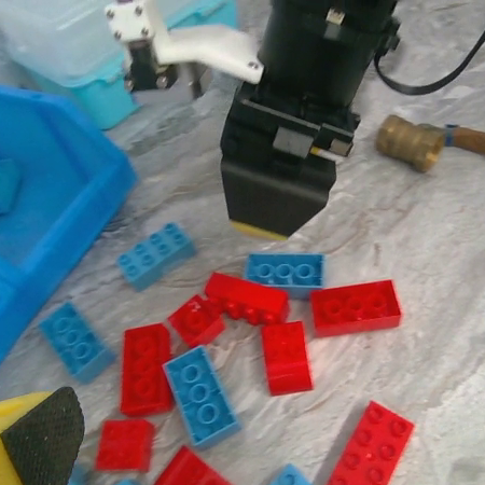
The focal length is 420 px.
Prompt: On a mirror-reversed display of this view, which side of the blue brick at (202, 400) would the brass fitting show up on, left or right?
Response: left

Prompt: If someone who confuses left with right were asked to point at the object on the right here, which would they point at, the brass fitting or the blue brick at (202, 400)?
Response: the blue brick

